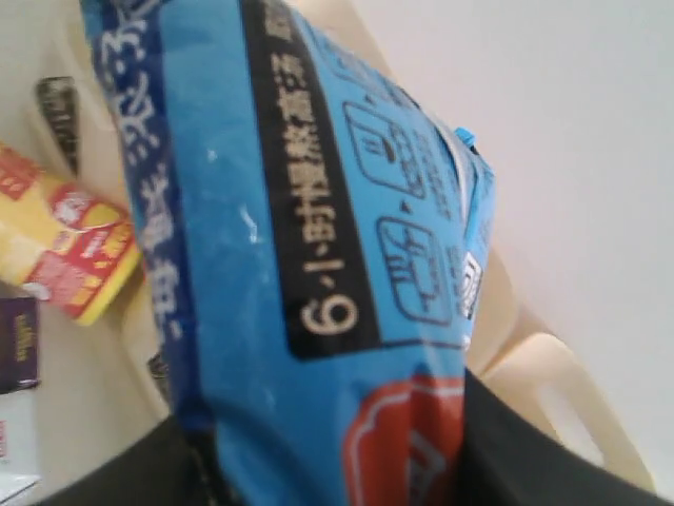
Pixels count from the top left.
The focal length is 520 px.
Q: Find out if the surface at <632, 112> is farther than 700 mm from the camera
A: no
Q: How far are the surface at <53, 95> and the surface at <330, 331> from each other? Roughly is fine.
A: 343 mm
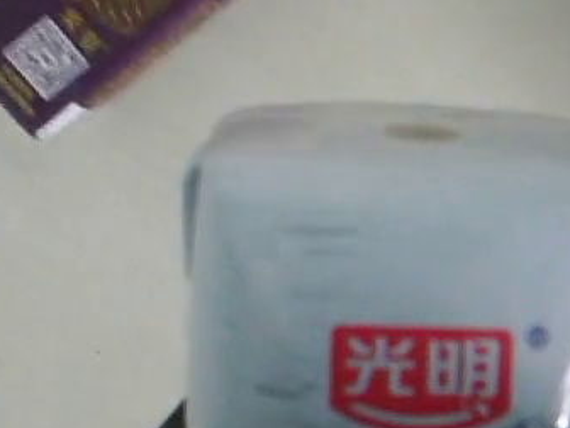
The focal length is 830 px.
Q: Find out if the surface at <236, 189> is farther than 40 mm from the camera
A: yes
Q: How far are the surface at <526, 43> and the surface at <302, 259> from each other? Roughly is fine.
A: 192 mm
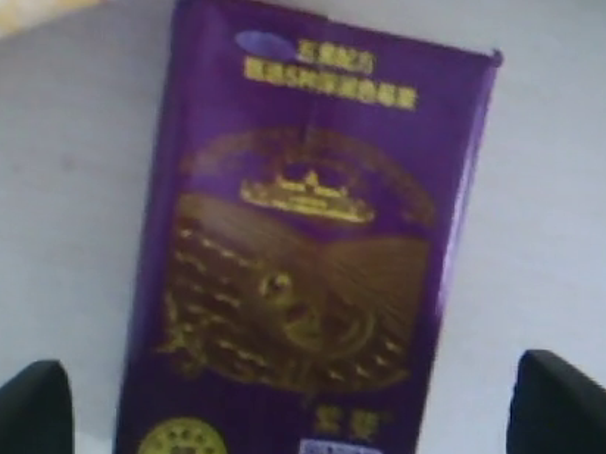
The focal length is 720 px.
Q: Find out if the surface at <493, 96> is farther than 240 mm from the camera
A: no
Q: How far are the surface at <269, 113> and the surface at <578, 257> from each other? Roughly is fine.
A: 78 mm
